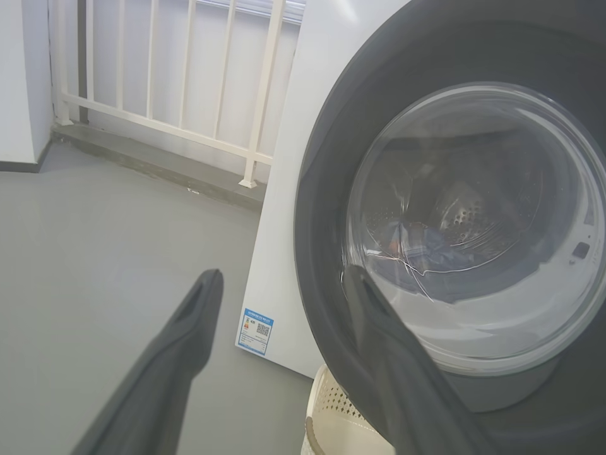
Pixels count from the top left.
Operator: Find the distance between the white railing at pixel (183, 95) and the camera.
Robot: Approximately 123.8 cm.
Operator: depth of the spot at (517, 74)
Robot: Approximately 36.6 cm.
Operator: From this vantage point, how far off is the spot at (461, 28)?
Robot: Approximately 34.8 cm.
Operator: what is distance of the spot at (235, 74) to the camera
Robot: Approximately 116.7 cm.
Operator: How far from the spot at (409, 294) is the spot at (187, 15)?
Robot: Approximately 124.0 cm.
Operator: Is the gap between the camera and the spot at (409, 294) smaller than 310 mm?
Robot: No.
